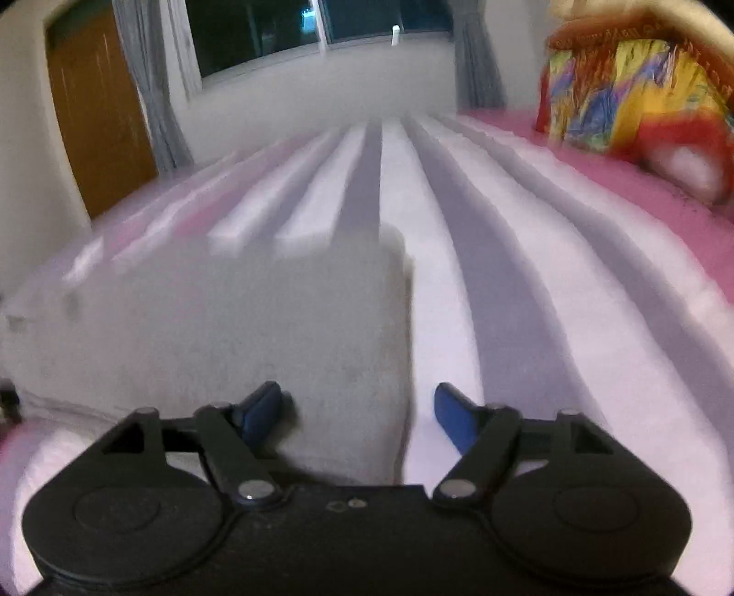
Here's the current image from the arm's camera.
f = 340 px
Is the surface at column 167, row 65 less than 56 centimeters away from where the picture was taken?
No.
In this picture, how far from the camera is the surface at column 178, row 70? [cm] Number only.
134.0
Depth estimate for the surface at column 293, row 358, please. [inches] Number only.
5.9
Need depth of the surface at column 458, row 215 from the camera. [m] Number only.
0.269
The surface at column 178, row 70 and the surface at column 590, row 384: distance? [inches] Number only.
83.8
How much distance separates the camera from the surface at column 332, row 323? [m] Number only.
0.166
